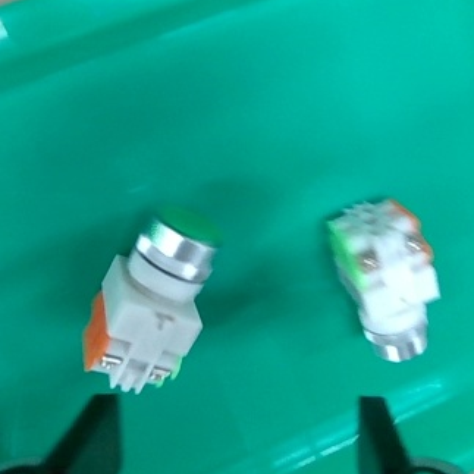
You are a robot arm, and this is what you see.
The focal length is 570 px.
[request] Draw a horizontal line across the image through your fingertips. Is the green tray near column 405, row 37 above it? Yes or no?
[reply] Yes
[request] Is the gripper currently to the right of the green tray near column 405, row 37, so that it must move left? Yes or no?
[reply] No
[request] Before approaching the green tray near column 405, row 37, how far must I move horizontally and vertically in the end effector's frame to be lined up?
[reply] Right: 6.1 centimetres / up: 12.3 centimetres
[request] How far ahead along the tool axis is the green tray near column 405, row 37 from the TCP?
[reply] About 6.9 centimetres
